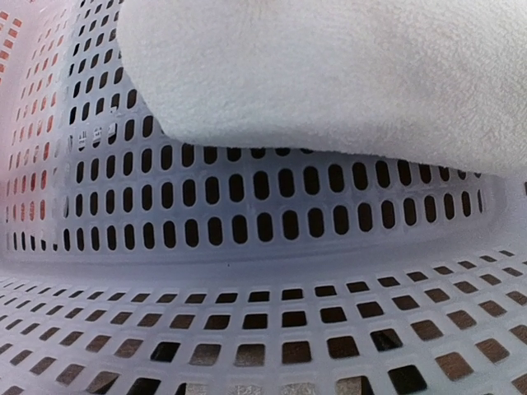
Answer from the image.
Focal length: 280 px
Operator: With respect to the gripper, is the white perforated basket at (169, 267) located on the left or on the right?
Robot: Left, no doubt.
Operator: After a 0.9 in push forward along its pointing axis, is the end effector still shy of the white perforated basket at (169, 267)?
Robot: yes
